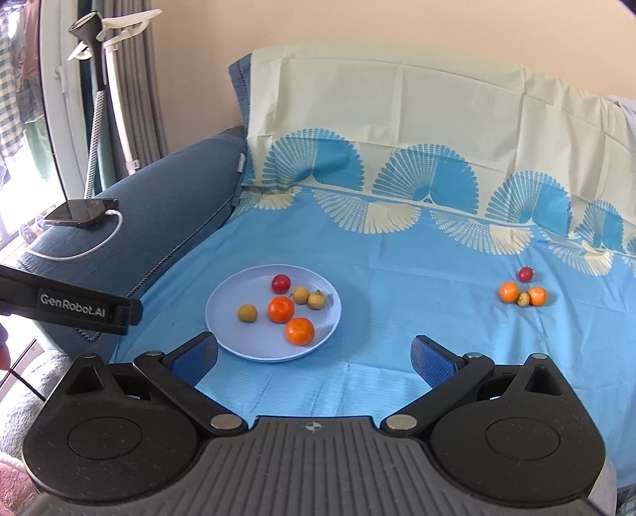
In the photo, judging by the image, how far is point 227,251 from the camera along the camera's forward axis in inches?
22.00

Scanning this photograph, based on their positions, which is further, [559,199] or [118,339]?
[559,199]

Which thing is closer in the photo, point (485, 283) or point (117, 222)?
point (117, 222)

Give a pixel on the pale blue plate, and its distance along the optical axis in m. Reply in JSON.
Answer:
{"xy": [223, 317], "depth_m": 0.412}

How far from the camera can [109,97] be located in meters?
0.61

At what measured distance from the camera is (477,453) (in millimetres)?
43

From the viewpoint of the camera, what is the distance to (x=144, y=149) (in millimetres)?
889

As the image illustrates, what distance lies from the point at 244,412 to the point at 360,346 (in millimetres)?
174

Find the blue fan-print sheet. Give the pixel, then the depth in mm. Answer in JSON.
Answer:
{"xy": [398, 254], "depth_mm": 549}

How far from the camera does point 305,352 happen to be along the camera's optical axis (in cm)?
35.1

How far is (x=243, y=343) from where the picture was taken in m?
0.38

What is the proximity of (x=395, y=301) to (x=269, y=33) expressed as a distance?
2.676 feet

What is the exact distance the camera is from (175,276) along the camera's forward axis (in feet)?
1.60

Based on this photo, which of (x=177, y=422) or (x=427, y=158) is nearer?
(x=177, y=422)

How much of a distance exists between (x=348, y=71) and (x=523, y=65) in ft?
1.50

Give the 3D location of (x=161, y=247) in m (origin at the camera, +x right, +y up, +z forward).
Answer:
(-0.271, 0.035, 0.479)

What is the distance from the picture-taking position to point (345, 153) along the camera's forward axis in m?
0.68

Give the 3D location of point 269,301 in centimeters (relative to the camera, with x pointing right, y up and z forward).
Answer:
(-6.9, -5.3, 44.7)
